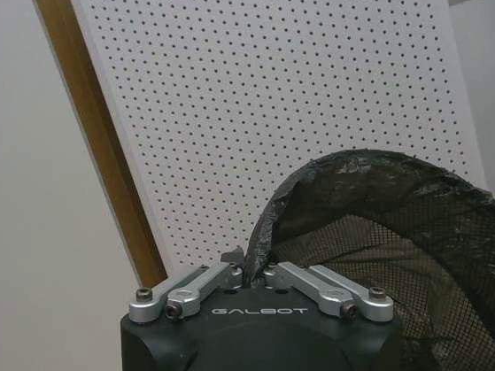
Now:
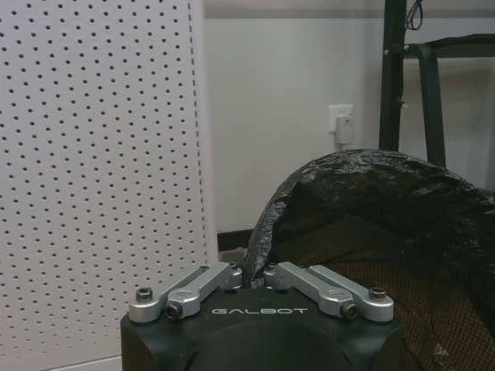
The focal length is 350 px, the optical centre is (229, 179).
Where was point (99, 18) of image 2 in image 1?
[375, 68]
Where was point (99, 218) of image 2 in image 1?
hidden
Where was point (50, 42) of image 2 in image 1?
[339, 98]
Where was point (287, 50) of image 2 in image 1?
[475, 32]
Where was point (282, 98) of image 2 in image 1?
[479, 81]
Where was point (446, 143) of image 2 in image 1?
out of view
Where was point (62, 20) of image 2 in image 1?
[346, 79]
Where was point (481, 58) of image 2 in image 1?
out of view
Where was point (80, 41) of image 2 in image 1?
[362, 91]
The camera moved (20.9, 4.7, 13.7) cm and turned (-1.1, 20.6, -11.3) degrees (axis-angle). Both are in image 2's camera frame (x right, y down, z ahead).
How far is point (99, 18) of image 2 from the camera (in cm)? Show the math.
In image 1: (375, 68)
Lens distortion: small
Corrected for the turn = (375, 68) rotated by (1.1, -20.6, 11.3) degrees = (260, 87)
Disparity in x = 260 - 99 = 161 px
Pixels from centre = 260 - 229 = 31 px
Depth = (focal length * move right - pixels from centre * move ahead) / disparity = (350 * 20.9 - 31 * 13.7) / 161 = (7315 - 424.7) / 161 = 6890.3 / 161 = 42.8 cm
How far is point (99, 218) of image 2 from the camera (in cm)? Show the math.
In image 1: hidden, so can't triangulate
Depth by eye: about 46.8 cm
